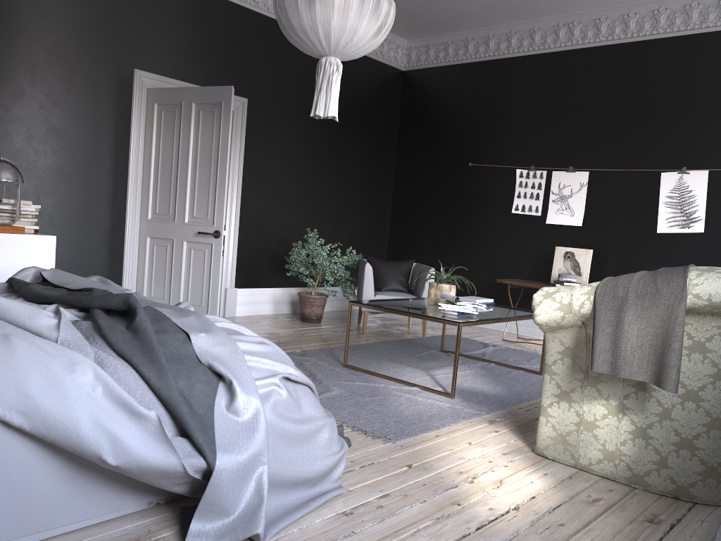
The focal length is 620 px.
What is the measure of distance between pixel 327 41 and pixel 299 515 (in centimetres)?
277

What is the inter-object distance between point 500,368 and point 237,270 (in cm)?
334

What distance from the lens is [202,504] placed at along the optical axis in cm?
223

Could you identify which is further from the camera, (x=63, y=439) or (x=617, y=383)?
(x=617, y=383)

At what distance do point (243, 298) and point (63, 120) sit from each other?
2.77 meters

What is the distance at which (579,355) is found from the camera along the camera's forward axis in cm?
327

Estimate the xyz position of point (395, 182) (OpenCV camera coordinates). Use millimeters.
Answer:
(520, -1495, 9320)

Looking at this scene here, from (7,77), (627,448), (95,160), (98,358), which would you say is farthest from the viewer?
(95,160)

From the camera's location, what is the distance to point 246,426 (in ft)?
7.89

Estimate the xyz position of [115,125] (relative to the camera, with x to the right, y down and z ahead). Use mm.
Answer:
(-2387, -1533, 6091)

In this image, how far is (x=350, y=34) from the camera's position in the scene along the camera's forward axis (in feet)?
12.5

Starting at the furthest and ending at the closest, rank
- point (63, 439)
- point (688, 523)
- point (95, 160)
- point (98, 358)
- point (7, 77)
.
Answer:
point (95, 160), point (7, 77), point (688, 523), point (98, 358), point (63, 439)

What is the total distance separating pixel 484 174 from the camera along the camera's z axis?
831cm

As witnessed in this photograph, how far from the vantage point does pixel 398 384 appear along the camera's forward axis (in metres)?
4.78

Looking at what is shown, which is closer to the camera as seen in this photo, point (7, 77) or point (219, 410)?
point (219, 410)

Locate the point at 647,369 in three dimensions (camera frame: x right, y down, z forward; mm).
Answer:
(1322, 398, 2877)

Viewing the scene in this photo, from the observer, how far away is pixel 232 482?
89.4 inches

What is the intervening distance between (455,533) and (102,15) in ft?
18.5

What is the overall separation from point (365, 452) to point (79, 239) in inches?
159

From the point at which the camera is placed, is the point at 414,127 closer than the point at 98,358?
No

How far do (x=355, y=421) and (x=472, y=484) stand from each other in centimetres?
98

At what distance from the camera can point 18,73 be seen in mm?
5397

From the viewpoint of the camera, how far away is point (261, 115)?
738 cm
